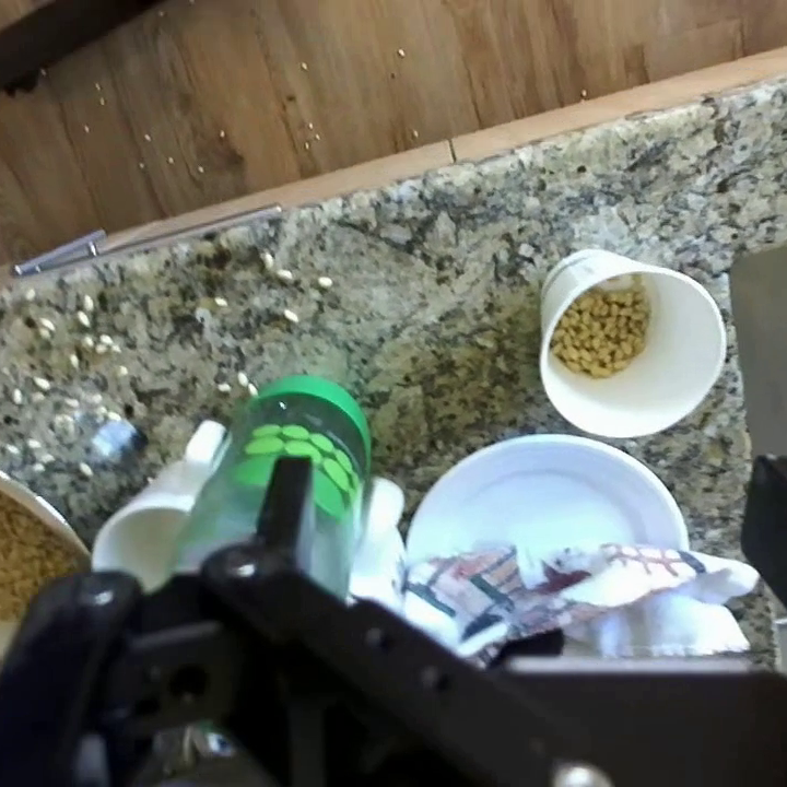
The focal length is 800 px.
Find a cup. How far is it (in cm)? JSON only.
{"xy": [625, 406], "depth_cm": 47.4}
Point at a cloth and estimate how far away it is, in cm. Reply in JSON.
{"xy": [630, 597], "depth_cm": 50.8}
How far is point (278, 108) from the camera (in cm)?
129.8
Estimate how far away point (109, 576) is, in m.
0.110
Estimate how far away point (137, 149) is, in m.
1.333
